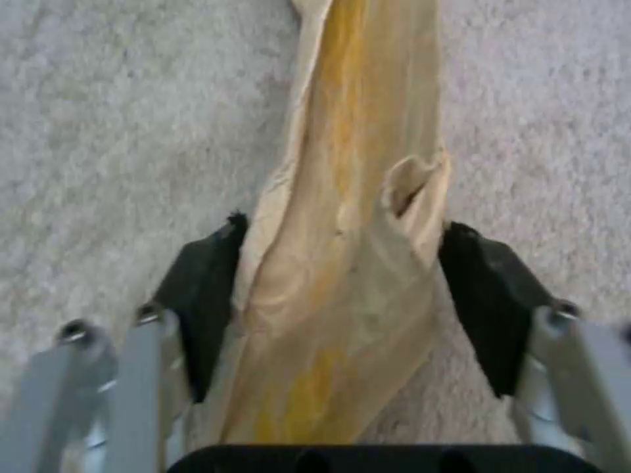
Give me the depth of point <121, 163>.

11.7 cm

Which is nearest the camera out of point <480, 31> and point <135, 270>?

Point <135, 270>

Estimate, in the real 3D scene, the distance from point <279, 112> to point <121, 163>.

6.1 cm

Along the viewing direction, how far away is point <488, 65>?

14.5 cm

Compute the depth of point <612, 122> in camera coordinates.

14.6 cm

